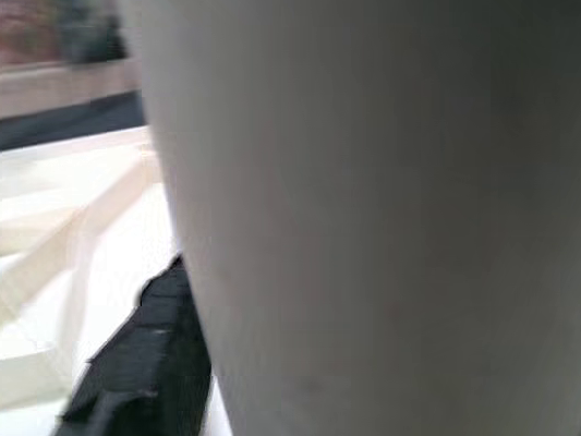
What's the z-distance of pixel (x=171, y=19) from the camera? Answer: approx. 1.6 inches
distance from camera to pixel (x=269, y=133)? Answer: approx. 1.6 inches
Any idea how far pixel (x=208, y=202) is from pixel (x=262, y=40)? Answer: approx. 0.7 inches
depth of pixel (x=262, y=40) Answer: approx. 1.5 inches
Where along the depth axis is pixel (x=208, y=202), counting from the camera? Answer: approx. 1.9 inches
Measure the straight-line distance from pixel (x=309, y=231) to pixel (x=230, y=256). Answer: approx. 0.4 inches
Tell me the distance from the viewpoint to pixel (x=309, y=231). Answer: approx. 1.7 inches
